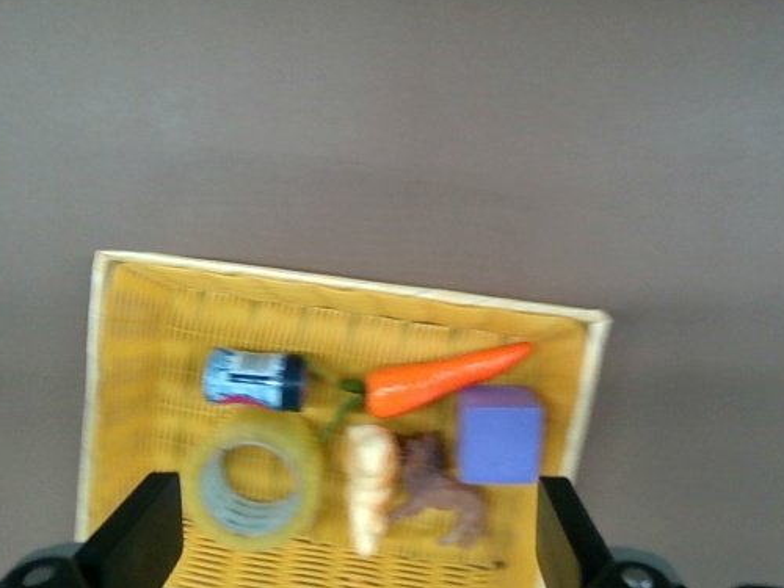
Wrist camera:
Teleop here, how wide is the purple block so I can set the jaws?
6.4 cm
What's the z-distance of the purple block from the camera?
46.7 cm
